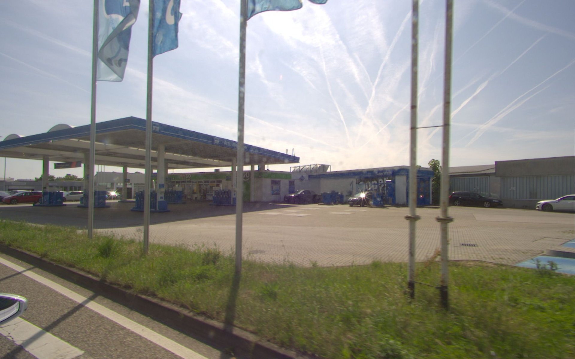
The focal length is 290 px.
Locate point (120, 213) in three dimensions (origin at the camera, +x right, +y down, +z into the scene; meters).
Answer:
(-11.63, 1.92, 20.45)

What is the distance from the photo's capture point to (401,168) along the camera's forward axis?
2968cm

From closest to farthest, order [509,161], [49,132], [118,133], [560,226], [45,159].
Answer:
[560,226] → [118,133] → [49,132] → [509,161] → [45,159]

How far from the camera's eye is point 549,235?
1201 centimetres

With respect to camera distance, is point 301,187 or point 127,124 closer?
point 127,124

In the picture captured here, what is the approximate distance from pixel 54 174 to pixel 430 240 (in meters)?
37.5

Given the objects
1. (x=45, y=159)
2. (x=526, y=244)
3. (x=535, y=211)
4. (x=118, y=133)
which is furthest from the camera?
(x=45, y=159)

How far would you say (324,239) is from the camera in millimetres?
10545

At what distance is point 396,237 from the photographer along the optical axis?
11.7m

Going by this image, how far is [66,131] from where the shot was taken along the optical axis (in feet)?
67.3

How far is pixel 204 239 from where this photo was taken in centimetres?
977

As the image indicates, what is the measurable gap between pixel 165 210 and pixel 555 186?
110 ft

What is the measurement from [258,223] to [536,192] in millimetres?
27657

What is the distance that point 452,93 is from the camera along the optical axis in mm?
3334

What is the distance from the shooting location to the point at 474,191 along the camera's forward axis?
31.7 meters

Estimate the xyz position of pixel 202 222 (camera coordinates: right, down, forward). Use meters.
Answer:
(-4.63, 1.96, 16.05)

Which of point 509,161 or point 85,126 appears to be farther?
point 509,161

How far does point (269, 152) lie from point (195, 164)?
14299mm

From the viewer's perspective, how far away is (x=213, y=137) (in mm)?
22544

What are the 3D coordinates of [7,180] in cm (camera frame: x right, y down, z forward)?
(-6886, -114, 7220)

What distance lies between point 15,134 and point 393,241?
3164cm

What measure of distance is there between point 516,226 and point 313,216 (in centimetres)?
1069

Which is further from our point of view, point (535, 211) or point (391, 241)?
point (535, 211)
